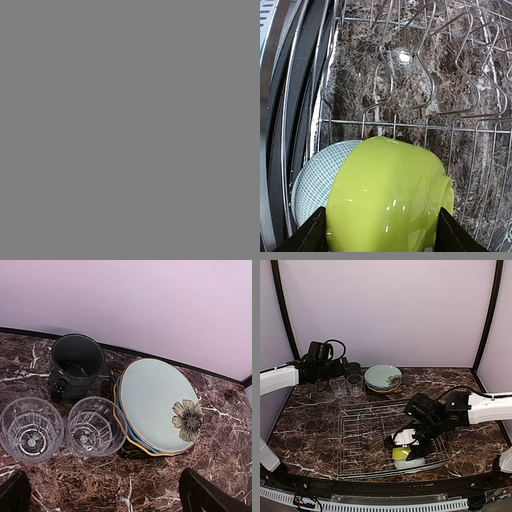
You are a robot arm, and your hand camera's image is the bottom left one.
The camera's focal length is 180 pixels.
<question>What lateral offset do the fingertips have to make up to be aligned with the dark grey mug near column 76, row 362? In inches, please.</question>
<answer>2.1 in left.</answer>
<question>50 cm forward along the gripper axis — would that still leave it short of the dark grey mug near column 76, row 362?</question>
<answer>no</answer>
